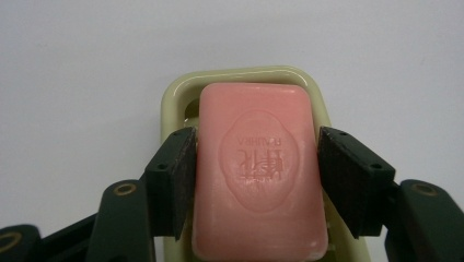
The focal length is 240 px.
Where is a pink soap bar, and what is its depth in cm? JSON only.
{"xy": [259, 219], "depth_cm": 7.5}
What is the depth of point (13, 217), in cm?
12.5
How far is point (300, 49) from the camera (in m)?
0.176
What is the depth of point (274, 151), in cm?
8.3
